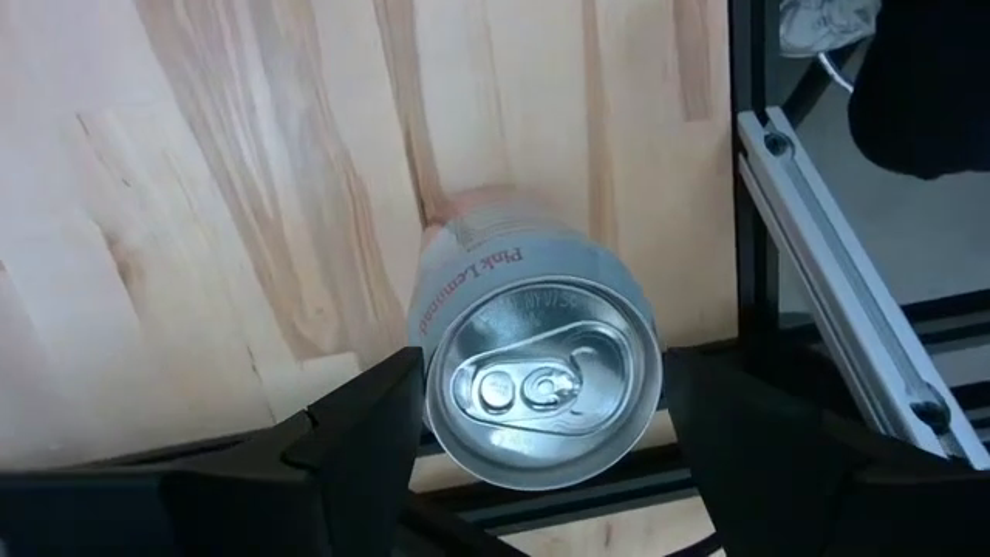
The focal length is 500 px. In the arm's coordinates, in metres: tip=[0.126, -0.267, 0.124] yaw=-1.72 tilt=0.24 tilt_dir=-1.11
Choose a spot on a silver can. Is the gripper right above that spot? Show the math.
Silver can: pixel (531, 372)
Where the gripper would land: (531, 351)
Offset right in the image ~ 0.001 m
Offset up in the image ~ -0.006 m
Image right, in the arm's axes = (cos(yaw), sin(yaw)) = (cos(-1.72), sin(-1.72)) = (-0.149, -0.989)
Image up, in the arm's axes = (-sin(yaw), cos(yaw)) = (0.989, -0.149)
Move = offset right * image right + offset up * image up = 0.001 * (-0.149, -0.989) + (-0.006) * (0.989, -0.149) = (-0.006, 0.000) m
Target = tip + move = (0.126, -0.267) + (-0.006, 0.000) = (0.120, -0.267) m
Distance to move = sqrt((-0.006)**2 + 0.000**2) = 0.006 m
Lined up (within 0.02 m)? 0.006 < 0.02, so yes
